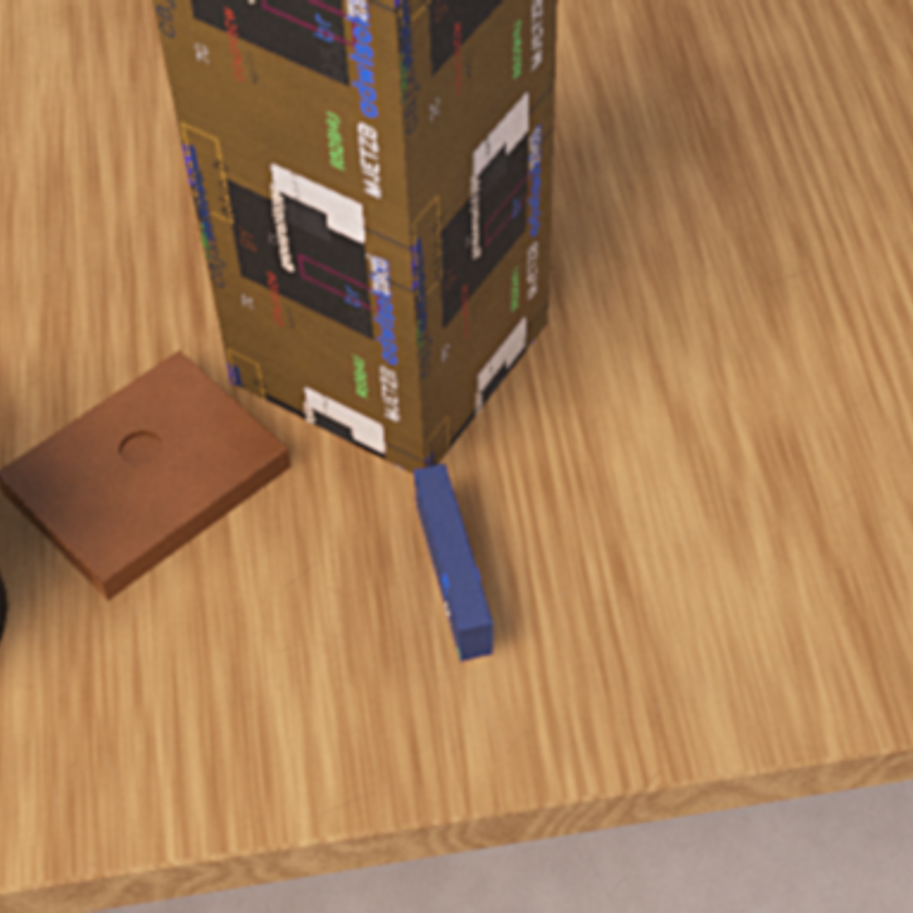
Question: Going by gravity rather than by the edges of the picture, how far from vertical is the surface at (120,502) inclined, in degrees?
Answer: 90

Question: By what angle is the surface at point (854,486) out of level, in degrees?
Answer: 0

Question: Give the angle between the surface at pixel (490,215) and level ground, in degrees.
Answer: 90

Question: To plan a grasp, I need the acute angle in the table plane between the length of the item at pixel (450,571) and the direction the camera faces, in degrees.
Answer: 12

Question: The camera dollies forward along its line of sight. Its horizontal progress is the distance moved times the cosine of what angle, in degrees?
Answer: 54

